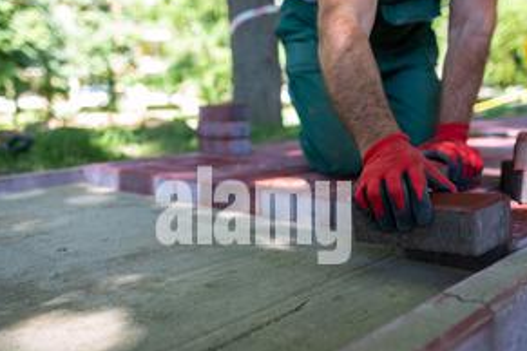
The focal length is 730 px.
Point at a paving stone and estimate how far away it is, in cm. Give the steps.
Position in the image: (450, 227)
Endpoints: (355, 236), (509, 219)
Apparent size = sqrt((509 - 355)**2 + (236 - 219)**2) = 155 px
Physical size ~ 23.0 cm
Distance from the camera = focal length * physical size / apparent size = 730 * 23.0 / 155 = 108.3 cm
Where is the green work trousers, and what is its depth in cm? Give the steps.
Position in the image: (395, 73)
Endpoints: (288, 84), (439, 85)
Apparent size = sqrt((439 - 288)**2 + (85 - 84)**2) = 151 px
Physical size ~ 36.2 cm
Distance from the camera = focal length * physical size / apparent size = 730 * 36.2 / 151 = 175.0 cm
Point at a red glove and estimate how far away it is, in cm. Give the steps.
Position in the image: (397, 183)
Endpoints: (390, 134), (406, 230)
Apparent size = sqrt((406 - 390)**2 + (230 - 134)**2) = 97 px
Physical size ~ 14.5 cm
Distance from the camera = focal length * physical size / apparent size = 730 * 14.5 / 97 = 109.1 cm
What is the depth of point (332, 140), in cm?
170.1
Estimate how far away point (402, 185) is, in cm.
107.5
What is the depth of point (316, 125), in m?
1.74
